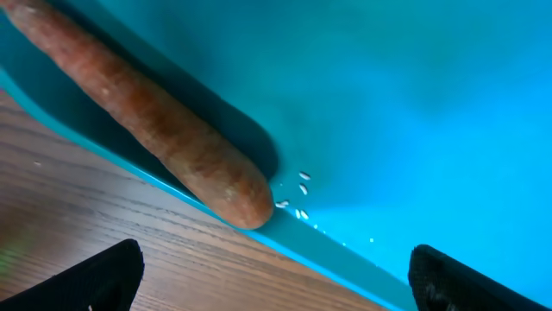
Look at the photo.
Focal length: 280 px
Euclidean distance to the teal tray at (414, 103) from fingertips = 3.6 inches
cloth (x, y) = no cloth in view
